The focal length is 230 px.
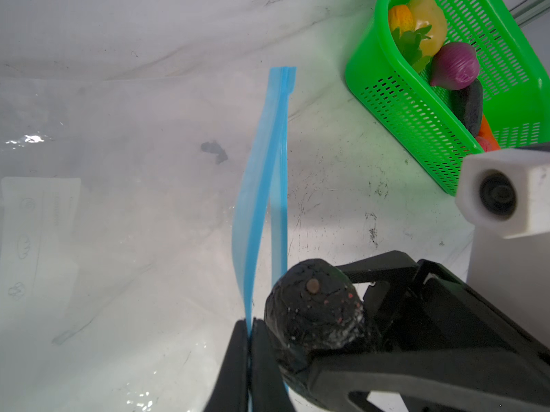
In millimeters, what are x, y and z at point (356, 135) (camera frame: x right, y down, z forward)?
(122, -100, 366)

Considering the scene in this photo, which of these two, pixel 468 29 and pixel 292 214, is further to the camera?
pixel 468 29

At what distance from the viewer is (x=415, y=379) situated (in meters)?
0.094

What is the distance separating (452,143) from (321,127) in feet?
0.579

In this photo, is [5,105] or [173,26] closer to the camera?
[5,105]

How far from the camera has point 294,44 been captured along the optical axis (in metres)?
0.330

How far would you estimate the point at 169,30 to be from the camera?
251mm

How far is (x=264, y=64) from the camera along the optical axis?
30.3cm

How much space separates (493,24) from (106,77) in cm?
58.4

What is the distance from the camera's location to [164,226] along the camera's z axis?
229mm

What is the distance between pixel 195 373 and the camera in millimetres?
229

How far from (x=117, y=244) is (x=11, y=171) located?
0.103 m

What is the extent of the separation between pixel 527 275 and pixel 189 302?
0.241m

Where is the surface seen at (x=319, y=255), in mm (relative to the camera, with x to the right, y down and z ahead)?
(57, 60, 312)

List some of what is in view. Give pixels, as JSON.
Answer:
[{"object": "light-blue zipper strip", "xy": [263, 179]}]

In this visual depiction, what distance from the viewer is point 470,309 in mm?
126

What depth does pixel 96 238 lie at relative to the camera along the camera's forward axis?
201mm

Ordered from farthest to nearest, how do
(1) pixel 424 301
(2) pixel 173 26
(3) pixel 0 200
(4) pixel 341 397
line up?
(2) pixel 173 26 → (3) pixel 0 200 → (1) pixel 424 301 → (4) pixel 341 397
